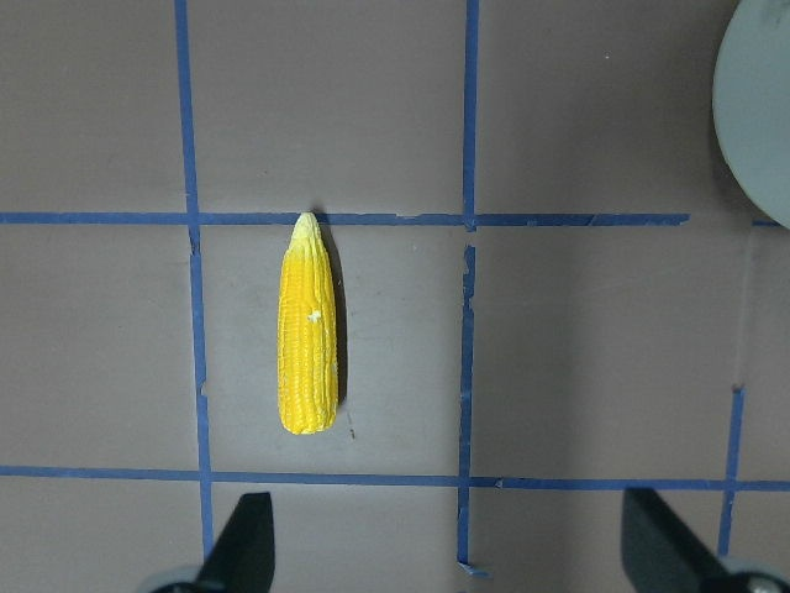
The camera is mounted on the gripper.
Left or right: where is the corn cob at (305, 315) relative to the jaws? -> left
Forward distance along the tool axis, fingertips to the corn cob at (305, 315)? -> 314 mm
